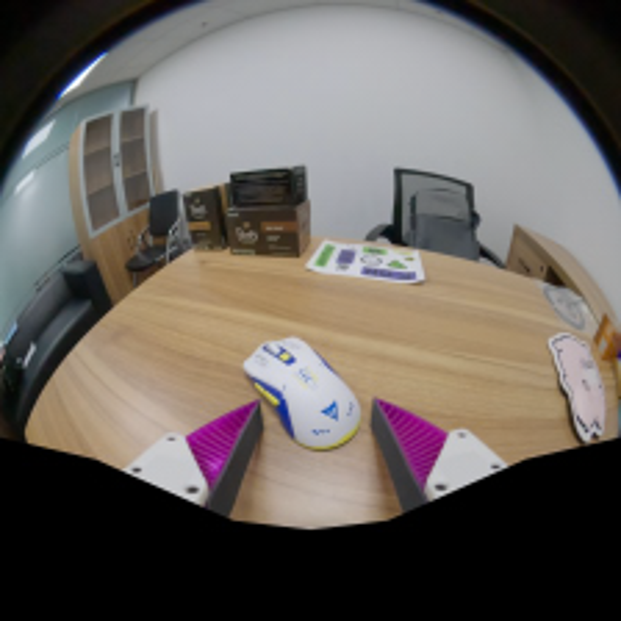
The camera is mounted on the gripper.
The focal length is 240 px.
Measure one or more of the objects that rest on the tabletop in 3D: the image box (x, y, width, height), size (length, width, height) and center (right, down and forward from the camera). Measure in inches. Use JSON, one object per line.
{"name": "white computer mouse", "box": [244, 338, 116, 111], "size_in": [4.2, 2.2, 1.5], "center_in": [-0.3, 2.7, 7.6]}

